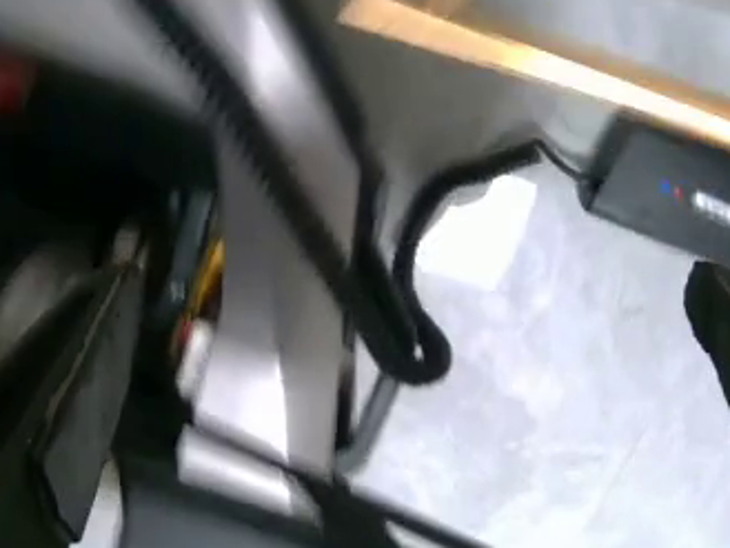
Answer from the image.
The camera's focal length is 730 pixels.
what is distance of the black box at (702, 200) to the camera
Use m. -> 0.677 m
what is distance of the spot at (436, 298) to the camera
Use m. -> 0.786 m
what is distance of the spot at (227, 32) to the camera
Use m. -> 0.425 m
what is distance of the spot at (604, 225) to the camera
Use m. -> 0.715 m
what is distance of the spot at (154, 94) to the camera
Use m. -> 0.468 m
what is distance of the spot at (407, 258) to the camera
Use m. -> 0.762 m
